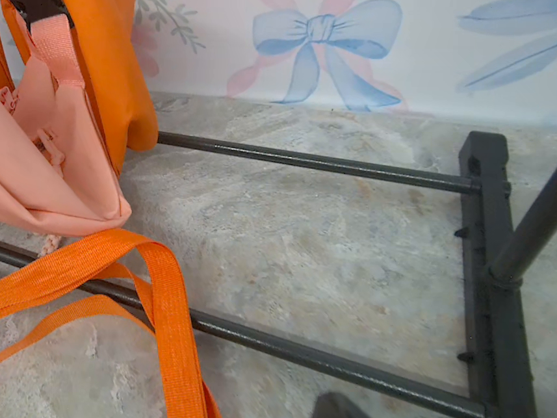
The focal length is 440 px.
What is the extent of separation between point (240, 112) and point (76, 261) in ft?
1.005

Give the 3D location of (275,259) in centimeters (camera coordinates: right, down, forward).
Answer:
(-0.7, 4.1, 41.1)

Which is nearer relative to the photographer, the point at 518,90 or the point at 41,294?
the point at 41,294

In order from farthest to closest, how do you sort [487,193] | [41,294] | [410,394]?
[487,193] > [410,394] > [41,294]

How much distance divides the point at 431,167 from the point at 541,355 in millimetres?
170

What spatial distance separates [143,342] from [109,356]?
0.096 feet

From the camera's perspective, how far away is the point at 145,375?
331 mm

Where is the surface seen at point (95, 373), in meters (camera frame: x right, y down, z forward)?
(-0.139, 0.122, 0.325)

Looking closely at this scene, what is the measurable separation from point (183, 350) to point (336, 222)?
19.2 centimetres

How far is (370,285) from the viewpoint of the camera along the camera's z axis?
40.5cm

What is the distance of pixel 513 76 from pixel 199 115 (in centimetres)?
30.7

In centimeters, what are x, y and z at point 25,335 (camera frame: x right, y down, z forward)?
(-20.9, 10.4, 33.4)

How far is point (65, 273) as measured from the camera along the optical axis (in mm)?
282

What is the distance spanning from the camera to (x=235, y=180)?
0.467m

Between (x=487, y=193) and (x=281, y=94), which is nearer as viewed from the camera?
(x=487, y=193)

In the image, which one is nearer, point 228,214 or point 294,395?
point 294,395

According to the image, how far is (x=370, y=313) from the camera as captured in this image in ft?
1.277

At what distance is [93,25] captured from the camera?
249mm

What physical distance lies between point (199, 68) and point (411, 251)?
0.306 metres

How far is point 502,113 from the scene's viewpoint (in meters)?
0.552

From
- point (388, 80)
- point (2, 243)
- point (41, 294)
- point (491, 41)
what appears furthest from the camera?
point (388, 80)

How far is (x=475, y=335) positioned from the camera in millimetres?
371

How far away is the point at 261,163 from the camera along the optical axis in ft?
1.588
